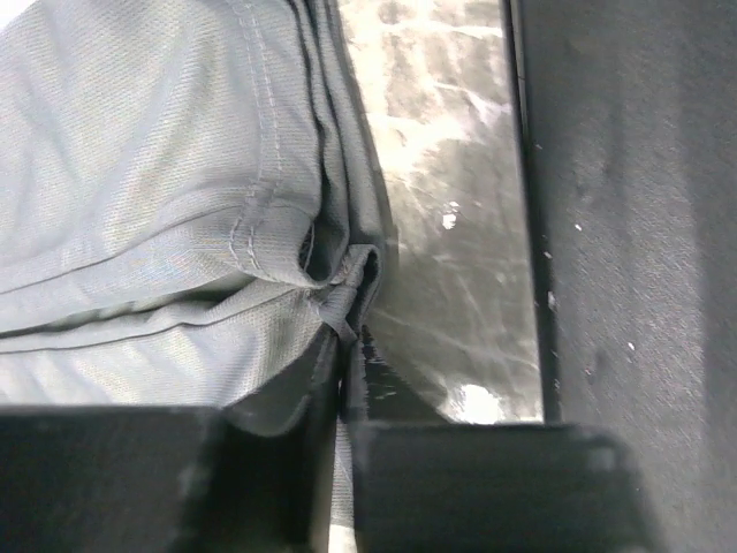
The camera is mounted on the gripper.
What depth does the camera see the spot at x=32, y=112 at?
About 0.176 m from the camera.
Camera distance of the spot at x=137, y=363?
Maybe 0.197 m.
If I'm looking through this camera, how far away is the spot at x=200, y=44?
The depth is 0.138 m.
